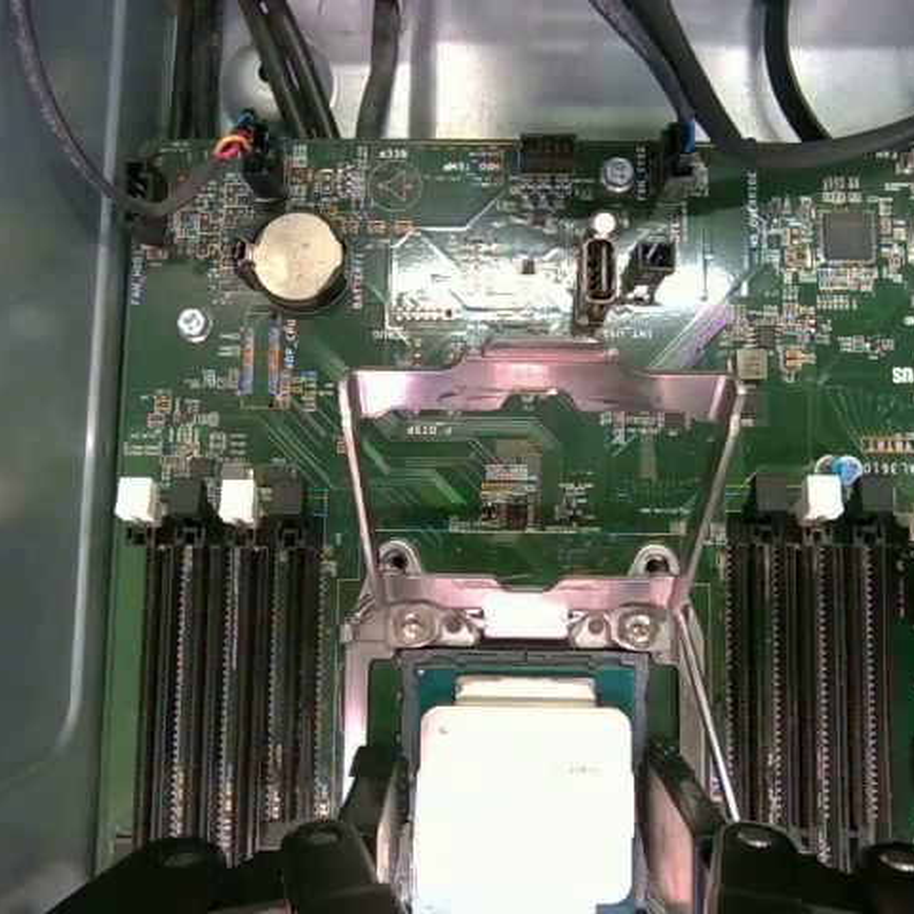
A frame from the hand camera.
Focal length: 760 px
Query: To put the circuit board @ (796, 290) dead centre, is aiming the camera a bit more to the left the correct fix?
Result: no
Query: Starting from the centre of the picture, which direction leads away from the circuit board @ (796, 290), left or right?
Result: left
